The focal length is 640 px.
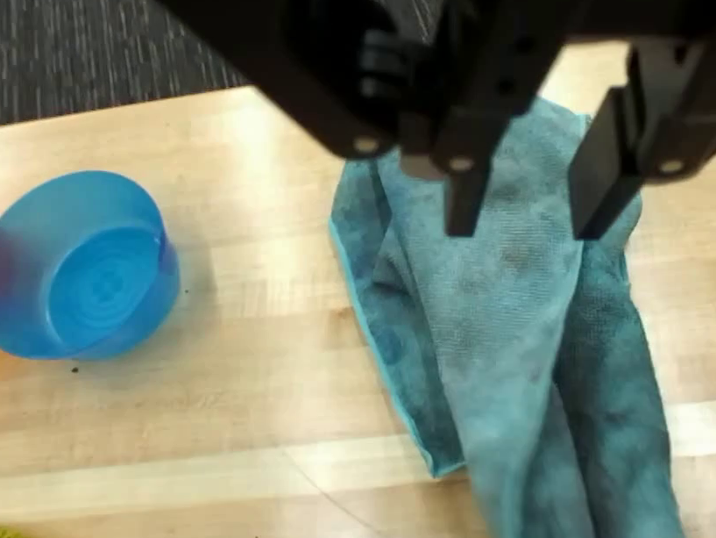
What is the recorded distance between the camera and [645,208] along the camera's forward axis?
36.9 cm

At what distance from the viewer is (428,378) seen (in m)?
0.347

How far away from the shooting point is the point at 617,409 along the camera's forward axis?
302 mm

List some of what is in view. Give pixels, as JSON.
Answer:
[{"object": "towel", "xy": [501, 331]}]

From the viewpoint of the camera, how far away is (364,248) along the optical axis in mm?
380

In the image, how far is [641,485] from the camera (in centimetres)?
28.9

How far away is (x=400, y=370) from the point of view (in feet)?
1.152
